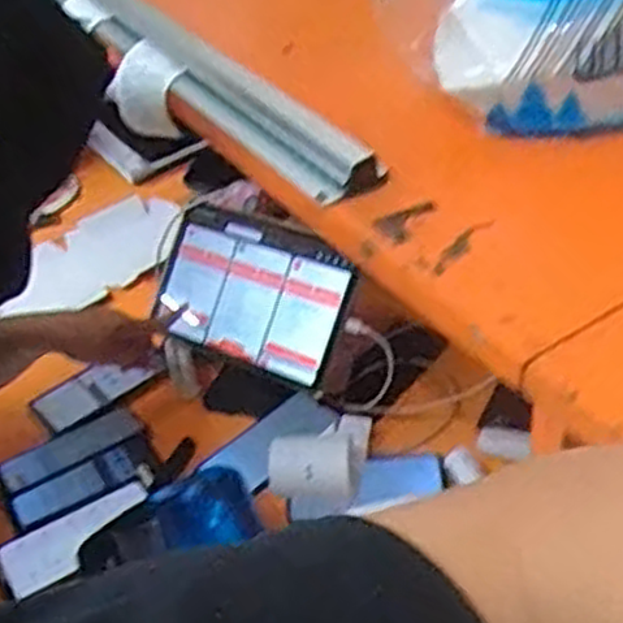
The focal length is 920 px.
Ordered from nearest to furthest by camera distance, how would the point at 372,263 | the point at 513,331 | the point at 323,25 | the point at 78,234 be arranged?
the point at 513,331 → the point at 372,263 → the point at 323,25 → the point at 78,234

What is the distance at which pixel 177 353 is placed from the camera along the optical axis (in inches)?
41.45

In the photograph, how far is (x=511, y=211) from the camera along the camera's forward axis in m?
0.62

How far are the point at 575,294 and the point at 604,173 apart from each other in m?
0.14

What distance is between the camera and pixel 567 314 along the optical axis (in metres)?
0.53

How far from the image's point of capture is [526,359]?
1.708ft

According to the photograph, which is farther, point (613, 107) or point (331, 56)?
point (331, 56)

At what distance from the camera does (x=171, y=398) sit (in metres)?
1.07

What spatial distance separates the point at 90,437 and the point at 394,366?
1.129ft

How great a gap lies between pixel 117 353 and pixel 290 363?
0.20 metres

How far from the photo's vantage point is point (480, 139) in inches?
26.75

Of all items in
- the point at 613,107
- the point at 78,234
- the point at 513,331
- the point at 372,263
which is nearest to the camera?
the point at 513,331

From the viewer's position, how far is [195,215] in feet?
3.52

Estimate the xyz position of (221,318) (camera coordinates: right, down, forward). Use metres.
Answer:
(-0.104, 0.008, 1.065)

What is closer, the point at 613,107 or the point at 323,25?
the point at 613,107

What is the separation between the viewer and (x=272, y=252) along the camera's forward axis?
3.440 feet

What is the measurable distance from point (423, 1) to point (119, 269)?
2.084ft

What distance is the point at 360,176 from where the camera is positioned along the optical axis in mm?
655

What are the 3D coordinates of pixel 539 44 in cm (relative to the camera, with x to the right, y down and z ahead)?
(15.6, -18.2, 64.9)

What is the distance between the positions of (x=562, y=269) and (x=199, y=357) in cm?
57.7

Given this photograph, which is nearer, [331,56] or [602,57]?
[602,57]

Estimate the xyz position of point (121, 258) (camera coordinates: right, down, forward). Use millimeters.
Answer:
(-251, -69, 1228)

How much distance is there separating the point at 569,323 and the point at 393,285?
0.383 feet
